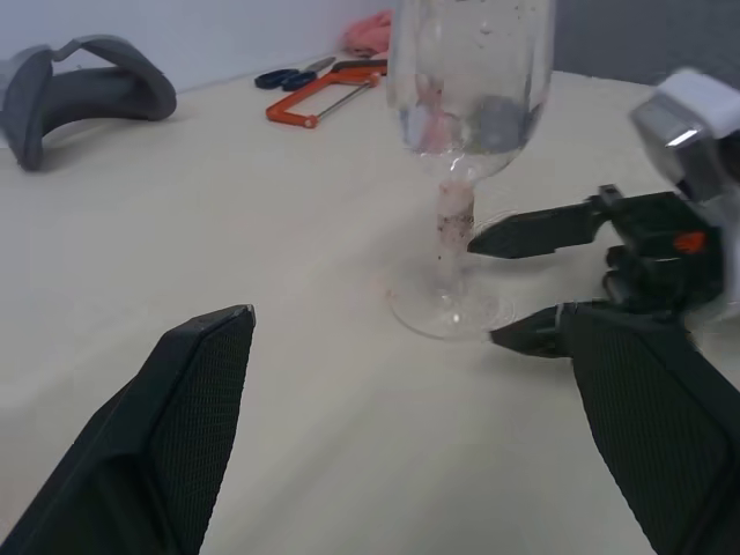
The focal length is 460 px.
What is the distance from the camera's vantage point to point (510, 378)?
21.9 cm

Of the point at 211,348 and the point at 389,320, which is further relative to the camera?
the point at 389,320

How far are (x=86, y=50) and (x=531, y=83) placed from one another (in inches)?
17.84

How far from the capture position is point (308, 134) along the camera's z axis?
0.472m

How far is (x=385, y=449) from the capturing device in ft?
0.632

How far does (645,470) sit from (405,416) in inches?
5.50

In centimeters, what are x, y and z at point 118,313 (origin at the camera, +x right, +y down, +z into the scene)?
(-14.6, 2.0, 26.3)

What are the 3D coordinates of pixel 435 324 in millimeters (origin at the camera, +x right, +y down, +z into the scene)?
(36, 24, 250)

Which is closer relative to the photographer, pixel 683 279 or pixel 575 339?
pixel 575 339

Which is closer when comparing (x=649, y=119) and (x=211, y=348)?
(x=211, y=348)

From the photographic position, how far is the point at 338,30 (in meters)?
0.730

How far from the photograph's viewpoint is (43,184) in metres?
0.393

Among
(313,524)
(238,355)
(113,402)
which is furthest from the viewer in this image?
(313,524)

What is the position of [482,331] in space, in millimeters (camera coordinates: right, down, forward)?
(61, 28, 245)

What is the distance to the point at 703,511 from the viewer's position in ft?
0.200

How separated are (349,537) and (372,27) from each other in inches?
29.50

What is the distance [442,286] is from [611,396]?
0.634ft

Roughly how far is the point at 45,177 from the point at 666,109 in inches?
18.36

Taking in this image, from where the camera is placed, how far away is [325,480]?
182mm

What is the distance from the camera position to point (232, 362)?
0.290 ft

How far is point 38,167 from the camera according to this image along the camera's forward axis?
404 millimetres

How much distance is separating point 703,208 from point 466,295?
0.122 metres

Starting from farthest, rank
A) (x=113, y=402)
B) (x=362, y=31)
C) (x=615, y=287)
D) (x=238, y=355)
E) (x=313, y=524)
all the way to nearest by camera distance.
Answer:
(x=362, y=31), (x=615, y=287), (x=313, y=524), (x=238, y=355), (x=113, y=402)
